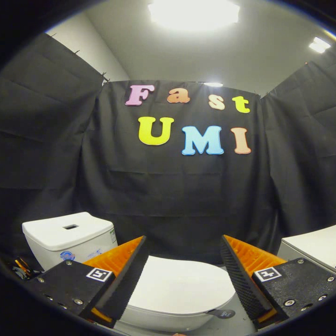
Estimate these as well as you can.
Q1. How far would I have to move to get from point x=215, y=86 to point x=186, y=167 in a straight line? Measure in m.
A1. Straight-line distance, point x=215, y=86 to point x=186, y=167: 1.129 m.

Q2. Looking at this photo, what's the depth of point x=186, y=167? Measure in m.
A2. Along the camera's viewing axis, point x=186, y=167 is 1.174 m out.

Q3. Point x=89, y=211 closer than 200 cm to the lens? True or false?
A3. True.

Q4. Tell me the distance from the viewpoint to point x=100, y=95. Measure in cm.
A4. The depth of point x=100, y=95 is 126.9 cm.

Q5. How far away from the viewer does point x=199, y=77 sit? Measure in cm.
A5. Measured from the camera, point x=199, y=77 is 234.1 cm away.

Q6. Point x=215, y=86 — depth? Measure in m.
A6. The estimated depth of point x=215, y=86 from the camera is 1.420 m.

